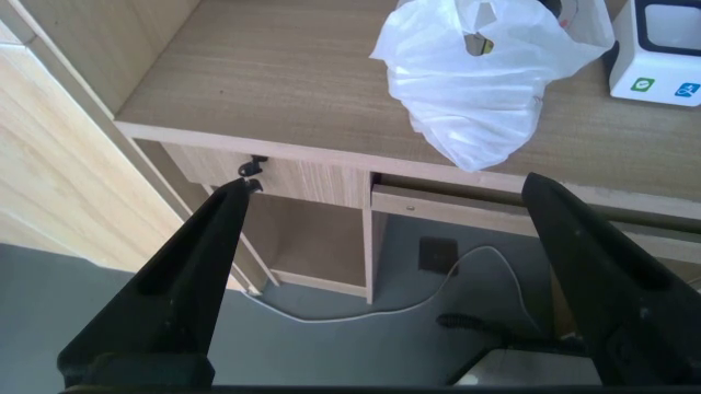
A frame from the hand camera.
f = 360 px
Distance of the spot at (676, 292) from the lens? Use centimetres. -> about 7.7 cm
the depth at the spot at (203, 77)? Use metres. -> about 0.463 m
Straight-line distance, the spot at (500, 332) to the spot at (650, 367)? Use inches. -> about 38.5 in
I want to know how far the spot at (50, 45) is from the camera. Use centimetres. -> about 34.9 cm
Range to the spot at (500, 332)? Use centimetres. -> about 94.0 cm
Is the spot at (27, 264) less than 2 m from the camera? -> yes
